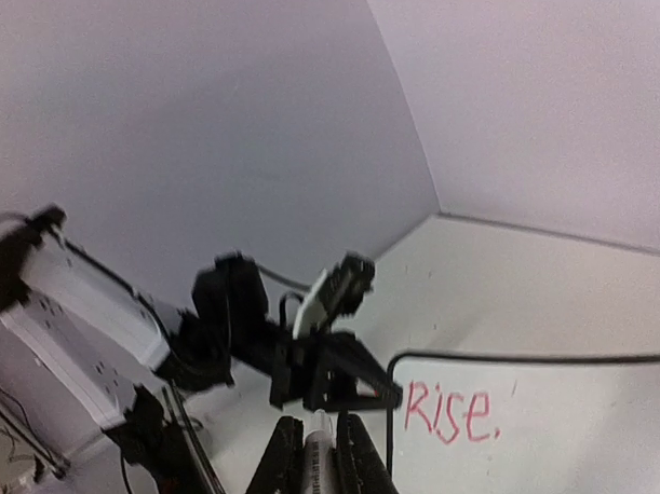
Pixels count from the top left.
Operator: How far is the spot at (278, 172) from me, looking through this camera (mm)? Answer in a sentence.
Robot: The camera is 686mm from the spot at (278, 172).
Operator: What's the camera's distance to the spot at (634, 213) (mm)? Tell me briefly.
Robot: Approximately 493mm.
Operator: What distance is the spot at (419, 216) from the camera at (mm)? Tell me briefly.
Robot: Close to 895mm.
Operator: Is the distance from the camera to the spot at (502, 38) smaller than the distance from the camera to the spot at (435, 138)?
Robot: Yes
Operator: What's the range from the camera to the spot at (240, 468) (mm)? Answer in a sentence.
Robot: Its depth is about 475mm.
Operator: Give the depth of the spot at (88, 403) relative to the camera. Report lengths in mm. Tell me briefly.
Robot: Close to 356mm.
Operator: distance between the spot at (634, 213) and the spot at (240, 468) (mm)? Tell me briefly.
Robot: Approximately 761mm.
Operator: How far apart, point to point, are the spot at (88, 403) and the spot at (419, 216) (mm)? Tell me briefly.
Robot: Around 788mm, point to point.
